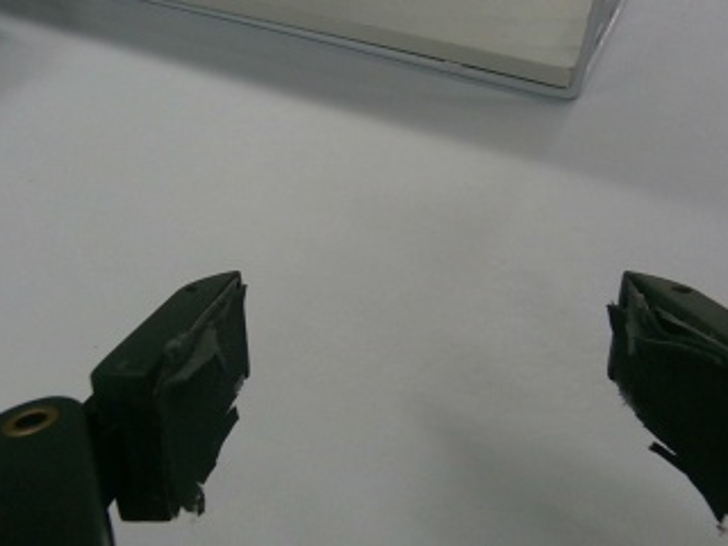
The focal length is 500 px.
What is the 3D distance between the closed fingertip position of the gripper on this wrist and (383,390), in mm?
54

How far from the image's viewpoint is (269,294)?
181 mm

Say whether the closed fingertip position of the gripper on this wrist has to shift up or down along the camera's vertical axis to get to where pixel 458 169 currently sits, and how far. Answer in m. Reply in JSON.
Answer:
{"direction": "up", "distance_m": 0.049}

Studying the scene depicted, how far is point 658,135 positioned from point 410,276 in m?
0.124

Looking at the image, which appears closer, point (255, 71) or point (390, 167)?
point (390, 167)

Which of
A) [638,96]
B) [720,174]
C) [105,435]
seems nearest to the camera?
[105,435]

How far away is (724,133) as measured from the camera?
7.79 inches

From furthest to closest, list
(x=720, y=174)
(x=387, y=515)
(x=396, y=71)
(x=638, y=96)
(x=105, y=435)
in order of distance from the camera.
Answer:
1. (x=396, y=71)
2. (x=638, y=96)
3. (x=720, y=174)
4. (x=387, y=515)
5. (x=105, y=435)

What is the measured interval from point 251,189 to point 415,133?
0.249 feet

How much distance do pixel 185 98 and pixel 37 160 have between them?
0.243 ft

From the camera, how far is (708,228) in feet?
0.568

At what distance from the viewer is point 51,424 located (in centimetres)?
6.5

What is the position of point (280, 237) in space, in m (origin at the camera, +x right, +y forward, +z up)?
(-0.032, 0.195, 0.014)

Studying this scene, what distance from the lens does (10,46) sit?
300mm

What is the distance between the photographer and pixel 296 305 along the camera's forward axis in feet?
0.580

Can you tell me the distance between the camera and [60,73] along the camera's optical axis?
279 mm

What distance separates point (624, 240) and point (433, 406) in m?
0.094

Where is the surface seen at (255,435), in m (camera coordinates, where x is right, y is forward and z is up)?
(-0.033, 0.152, -0.050)

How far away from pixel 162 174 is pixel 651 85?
8.85 inches

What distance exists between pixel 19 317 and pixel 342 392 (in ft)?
0.415

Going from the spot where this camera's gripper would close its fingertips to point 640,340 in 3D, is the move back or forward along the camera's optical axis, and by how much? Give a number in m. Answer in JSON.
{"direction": "back", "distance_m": 0.031}

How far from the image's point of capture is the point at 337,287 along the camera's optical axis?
0.179 m

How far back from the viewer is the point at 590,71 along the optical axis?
0.748ft

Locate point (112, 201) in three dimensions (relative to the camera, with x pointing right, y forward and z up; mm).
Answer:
(-108, 218, 31)

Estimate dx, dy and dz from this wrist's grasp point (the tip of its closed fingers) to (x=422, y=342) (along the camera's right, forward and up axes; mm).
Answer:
(5, 51, -16)

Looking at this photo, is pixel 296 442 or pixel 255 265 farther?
pixel 255 265
